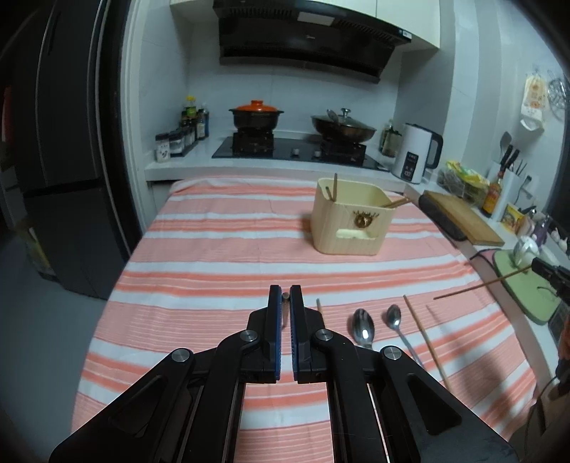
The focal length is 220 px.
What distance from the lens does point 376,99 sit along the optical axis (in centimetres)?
108.5

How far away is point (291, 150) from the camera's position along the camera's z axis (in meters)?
0.85

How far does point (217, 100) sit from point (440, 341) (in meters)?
1.39

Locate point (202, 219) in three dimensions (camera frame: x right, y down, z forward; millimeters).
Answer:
(-205, -41, 533)

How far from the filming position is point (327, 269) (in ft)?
1.42

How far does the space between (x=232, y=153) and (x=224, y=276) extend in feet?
1.97

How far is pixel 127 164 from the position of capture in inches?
23.34

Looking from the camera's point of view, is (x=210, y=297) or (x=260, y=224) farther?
(x=260, y=224)

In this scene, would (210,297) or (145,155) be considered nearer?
(210,297)

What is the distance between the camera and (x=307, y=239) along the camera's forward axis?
50.6 cm

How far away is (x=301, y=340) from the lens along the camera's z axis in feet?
0.24

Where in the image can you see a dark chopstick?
(285,302)

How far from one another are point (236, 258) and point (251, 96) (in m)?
1.04

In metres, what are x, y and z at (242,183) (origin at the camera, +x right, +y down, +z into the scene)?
(-0.132, -0.170, 0.695)

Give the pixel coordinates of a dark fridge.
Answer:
[64,142]

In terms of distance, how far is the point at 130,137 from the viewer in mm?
547

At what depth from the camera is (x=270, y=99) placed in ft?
3.53

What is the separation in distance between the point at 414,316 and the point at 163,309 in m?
0.45

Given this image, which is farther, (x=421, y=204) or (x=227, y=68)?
(x=227, y=68)
